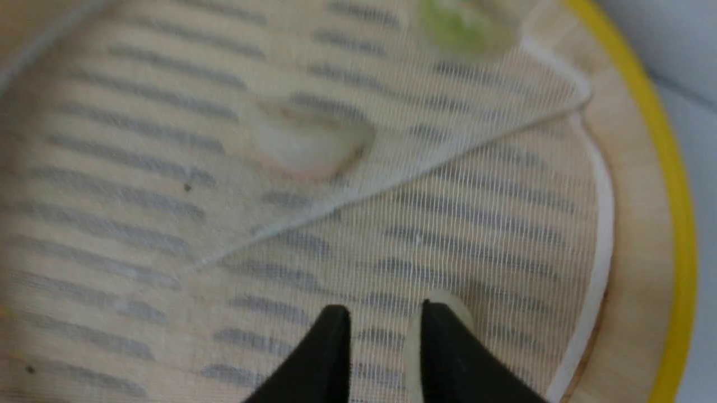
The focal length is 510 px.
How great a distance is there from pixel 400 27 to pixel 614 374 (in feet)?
0.471

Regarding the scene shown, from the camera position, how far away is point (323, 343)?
0.322 ft

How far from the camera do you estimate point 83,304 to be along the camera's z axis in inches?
6.99

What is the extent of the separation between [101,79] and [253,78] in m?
0.054

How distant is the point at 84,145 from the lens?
0.595ft

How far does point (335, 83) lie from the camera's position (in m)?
0.186

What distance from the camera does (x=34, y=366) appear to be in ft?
0.571

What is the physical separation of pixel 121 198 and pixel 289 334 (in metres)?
0.077

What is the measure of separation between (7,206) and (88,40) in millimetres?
65

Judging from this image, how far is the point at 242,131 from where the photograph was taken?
0.613ft

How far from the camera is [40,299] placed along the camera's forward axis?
17.6 cm

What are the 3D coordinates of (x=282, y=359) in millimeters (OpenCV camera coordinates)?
(-15, 26, 90)

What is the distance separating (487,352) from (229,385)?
4.70 inches

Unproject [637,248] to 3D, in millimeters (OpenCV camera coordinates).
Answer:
(95, 13, 181)

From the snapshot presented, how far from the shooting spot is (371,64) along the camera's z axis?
0.615 feet

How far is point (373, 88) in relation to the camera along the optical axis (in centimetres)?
18.6

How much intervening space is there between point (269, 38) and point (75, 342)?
128mm

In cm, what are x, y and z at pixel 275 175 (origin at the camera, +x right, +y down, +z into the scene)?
(-3.4, -1.3, 18.4)
